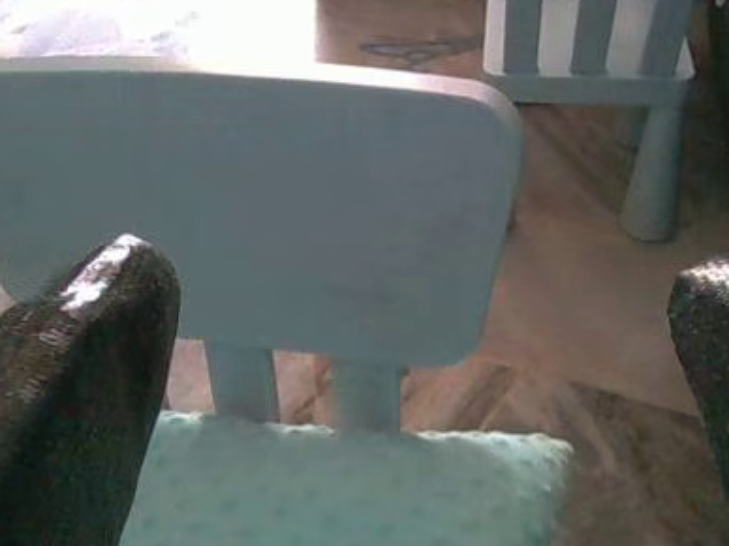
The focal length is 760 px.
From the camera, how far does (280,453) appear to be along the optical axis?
0.470 meters

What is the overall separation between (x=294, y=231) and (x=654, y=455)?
0.685 metres

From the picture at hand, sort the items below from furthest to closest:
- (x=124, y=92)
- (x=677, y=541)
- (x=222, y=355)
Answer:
(x=677, y=541) > (x=222, y=355) > (x=124, y=92)

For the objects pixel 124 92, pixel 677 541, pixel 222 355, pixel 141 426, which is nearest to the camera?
pixel 141 426

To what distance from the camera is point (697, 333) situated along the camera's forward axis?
9.4cm

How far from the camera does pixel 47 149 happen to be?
0.473m

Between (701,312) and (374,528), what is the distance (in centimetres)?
34.8

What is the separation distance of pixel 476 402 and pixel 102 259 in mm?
978

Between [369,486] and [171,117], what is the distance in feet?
0.794

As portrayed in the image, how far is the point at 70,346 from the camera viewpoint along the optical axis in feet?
0.238

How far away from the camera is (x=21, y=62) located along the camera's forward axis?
0.459 metres

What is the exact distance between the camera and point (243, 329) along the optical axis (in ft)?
1.721

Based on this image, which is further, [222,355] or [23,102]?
[222,355]

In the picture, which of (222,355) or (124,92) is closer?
(124,92)

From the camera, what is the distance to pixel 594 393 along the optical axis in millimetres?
1027

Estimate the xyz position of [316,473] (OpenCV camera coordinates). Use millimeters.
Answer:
(-27, 118, 449)

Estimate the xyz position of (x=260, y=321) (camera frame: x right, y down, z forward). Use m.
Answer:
(-0.070, 0.034, 0.518)

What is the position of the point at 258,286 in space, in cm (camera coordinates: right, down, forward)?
(-6.9, 0.9, 49.9)

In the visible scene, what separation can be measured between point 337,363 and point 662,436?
61.6 cm

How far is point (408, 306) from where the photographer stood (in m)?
0.481

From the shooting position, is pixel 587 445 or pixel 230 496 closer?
pixel 230 496

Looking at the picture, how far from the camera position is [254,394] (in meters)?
0.562

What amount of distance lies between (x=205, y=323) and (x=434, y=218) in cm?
18.8
